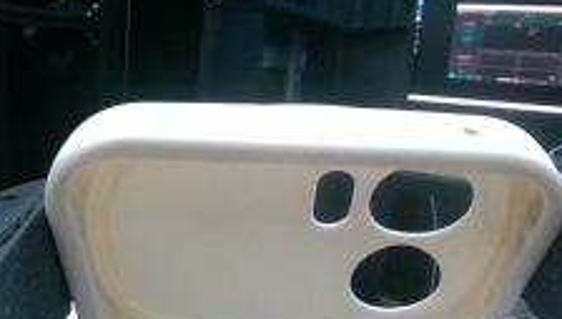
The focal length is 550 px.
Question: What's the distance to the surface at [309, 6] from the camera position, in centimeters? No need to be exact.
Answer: Approximately 232 centimeters

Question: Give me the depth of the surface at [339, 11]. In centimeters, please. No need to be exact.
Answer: Approximately 227 centimeters

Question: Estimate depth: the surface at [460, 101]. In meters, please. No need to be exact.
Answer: Approximately 1.65 meters

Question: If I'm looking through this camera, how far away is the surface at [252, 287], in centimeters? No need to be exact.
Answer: Approximately 9 centimeters

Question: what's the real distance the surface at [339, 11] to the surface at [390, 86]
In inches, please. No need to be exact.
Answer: Approximately 15 inches

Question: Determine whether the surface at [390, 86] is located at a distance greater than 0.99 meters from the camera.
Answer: Yes

